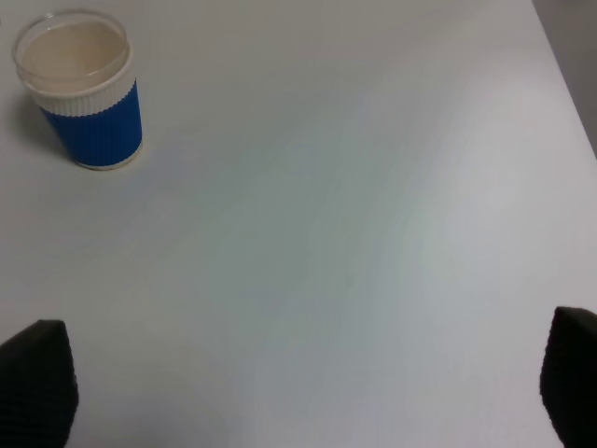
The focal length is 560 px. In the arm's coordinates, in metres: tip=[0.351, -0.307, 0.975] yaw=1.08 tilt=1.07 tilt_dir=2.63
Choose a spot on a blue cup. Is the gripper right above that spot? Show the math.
Blue cup: at (82, 88)
Going straight down, the gripper lands: below the picture
Error right in the picture ~ -0.135 m
Error up in the picture ~ 0.246 m
Picture right, in the arm's axes = (cos(yaw), sin(yaw)) = (cos(1.08), sin(1.08)) = (0.471, 0.882)
Picture up, in the arm's axes = (-sin(yaw), cos(yaw)) = (-0.882, 0.471)
Move = error right * picture right + error up * picture up = -0.135 * (0.471, 0.882) + 0.246 * (-0.882, 0.471) = (-0.281, -0.003) m
Target = tip + move = (0.351, -0.307) + (-0.281, -0.003) = (0.070, -0.310) m
Distance to move = sqrt((-0.281)**2 + (-0.003)**2) = 0.281 m
Lined up (within 0.02 m)? 0.281 >= 0.02, so no
